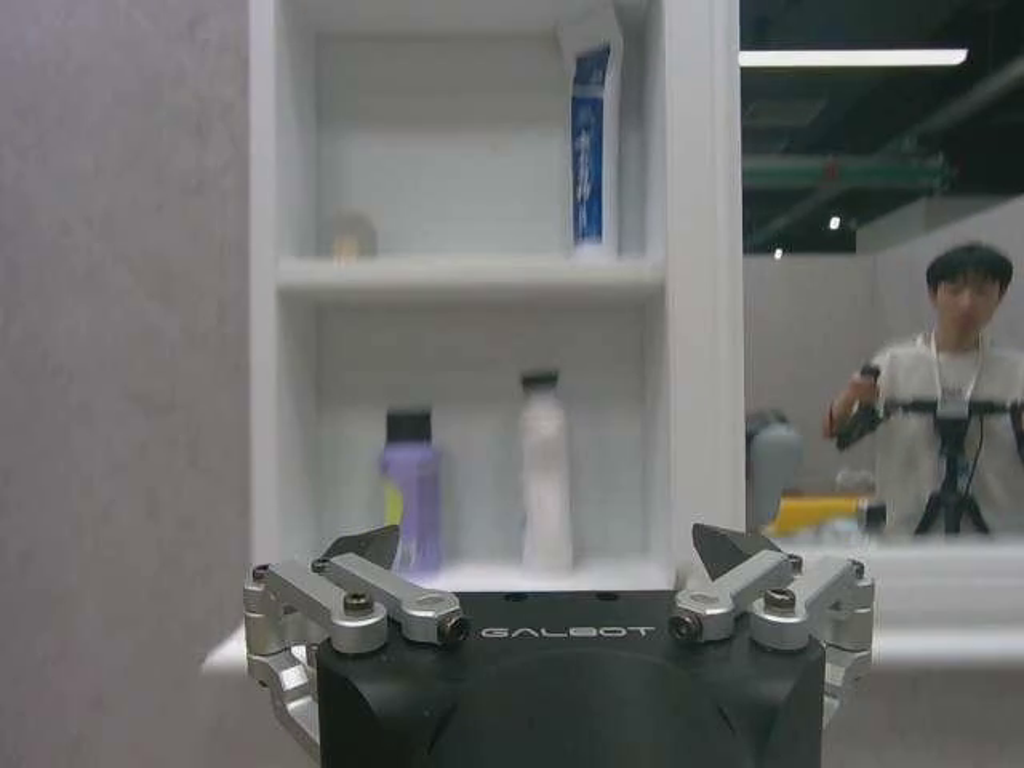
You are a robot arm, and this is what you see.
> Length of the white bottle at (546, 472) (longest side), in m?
around 0.144m
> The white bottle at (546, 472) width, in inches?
around 1.3in
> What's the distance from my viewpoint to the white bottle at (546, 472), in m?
around 0.459m
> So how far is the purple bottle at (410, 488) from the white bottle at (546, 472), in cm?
around 9.9cm
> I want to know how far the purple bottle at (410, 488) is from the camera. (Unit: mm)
around 453mm
